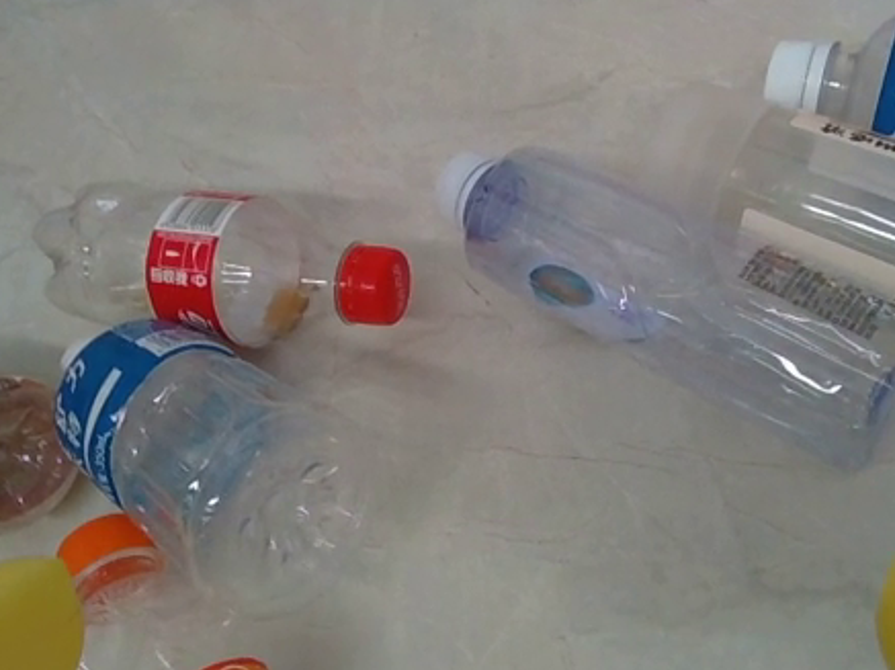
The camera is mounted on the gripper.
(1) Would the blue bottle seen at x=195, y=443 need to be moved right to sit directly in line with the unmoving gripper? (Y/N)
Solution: Y
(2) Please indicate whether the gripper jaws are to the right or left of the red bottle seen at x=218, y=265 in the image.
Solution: right
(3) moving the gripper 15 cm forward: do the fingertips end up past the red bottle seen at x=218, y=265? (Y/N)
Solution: N
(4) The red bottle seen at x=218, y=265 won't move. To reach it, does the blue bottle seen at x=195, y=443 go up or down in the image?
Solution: up
